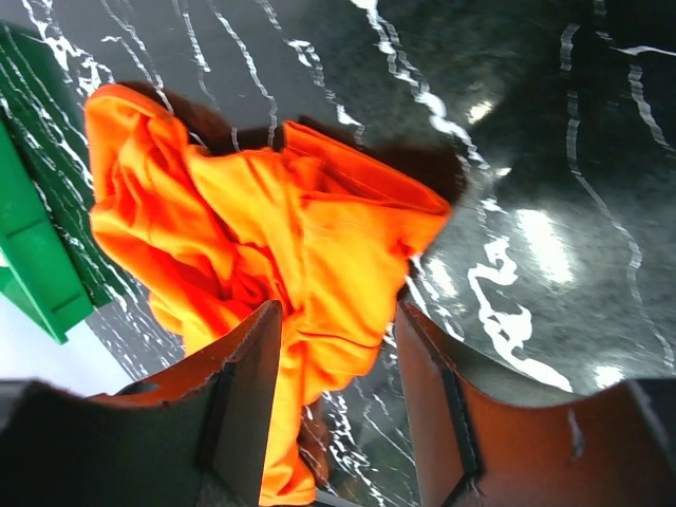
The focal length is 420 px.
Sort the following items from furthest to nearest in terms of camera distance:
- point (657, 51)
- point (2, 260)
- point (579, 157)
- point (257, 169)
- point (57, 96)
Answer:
point (2, 260)
point (57, 96)
point (257, 169)
point (579, 157)
point (657, 51)

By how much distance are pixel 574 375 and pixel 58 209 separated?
51.8cm

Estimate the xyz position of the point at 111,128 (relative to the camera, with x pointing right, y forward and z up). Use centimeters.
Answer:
(-14.8, 26.3, 8.3)

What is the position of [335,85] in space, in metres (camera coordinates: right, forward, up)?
(-0.003, 0.173, 0.073)

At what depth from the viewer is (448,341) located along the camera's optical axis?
4.15 inches

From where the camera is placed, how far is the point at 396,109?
6.42 inches

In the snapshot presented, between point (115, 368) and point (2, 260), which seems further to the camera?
point (115, 368)

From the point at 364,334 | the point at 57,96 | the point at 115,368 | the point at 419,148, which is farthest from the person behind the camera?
the point at 115,368

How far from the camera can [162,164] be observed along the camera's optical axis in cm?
23.6

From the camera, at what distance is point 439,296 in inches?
7.96

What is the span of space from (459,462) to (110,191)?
28.2 centimetres

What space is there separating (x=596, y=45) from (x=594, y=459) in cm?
12.1

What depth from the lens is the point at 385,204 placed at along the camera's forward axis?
0.161 meters

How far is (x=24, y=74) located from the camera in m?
0.332

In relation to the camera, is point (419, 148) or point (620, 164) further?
point (419, 148)

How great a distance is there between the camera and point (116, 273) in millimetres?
459

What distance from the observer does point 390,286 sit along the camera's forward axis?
0.189 metres

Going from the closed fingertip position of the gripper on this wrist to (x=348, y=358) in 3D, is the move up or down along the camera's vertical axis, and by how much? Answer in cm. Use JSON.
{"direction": "down", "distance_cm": 3.7}

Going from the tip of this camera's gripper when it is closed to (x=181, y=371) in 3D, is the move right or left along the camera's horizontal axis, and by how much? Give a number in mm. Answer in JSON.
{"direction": "left", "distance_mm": 32}

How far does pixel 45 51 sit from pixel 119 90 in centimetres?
9.9

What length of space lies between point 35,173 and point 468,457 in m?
0.528

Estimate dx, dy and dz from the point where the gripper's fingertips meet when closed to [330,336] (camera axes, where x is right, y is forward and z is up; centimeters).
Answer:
(-0.5, 7.0, -2.2)

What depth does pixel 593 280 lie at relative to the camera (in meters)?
0.154

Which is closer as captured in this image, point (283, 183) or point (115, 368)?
point (283, 183)

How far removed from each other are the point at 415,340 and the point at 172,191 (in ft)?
0.603

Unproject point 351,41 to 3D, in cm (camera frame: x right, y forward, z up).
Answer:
(0.3, 15.9, 8.4)

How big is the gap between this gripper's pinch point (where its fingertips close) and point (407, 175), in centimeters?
6.8
